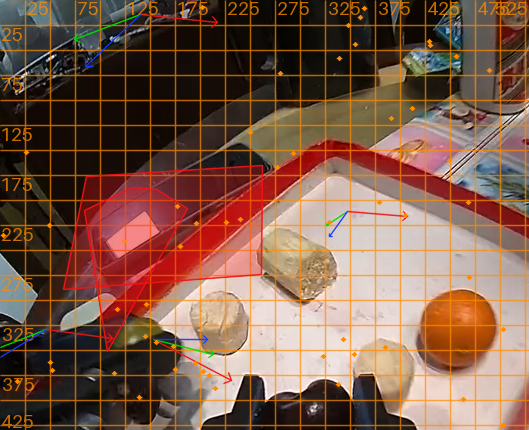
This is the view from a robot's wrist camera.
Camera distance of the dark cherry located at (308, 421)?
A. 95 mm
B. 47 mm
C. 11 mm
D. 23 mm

A

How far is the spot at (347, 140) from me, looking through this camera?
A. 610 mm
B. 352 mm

B

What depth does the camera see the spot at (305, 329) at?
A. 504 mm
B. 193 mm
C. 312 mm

B

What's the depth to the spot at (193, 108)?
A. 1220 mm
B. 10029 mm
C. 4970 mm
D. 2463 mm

A

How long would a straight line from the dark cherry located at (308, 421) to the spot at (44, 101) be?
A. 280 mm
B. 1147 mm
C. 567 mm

B

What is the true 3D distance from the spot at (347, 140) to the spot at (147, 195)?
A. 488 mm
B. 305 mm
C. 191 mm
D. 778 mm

C

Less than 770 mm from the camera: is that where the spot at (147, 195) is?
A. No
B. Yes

B

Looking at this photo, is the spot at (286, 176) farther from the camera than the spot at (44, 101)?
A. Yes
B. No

B

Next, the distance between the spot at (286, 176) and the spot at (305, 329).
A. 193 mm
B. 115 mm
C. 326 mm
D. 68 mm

B

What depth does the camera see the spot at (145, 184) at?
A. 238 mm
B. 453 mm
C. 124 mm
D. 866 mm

B

